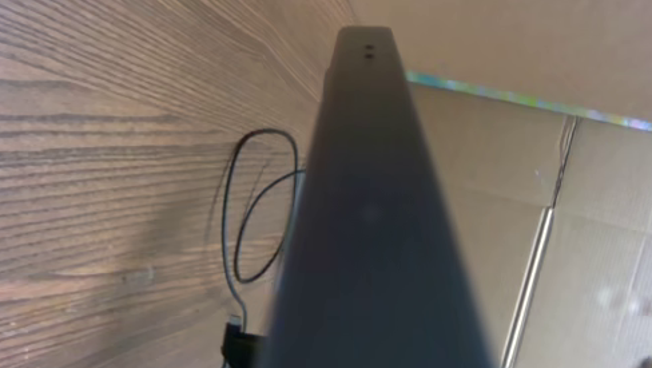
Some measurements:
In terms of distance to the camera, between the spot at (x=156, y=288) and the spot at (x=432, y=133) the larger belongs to the spot at (x=432, y=133).
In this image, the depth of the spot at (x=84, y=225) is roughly 29.2 cm.
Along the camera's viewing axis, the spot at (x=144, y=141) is 32.6 cm out.
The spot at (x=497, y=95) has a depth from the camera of 98.9 cm.
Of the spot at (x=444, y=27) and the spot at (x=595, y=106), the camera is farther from the spot at (x=595, y=106).
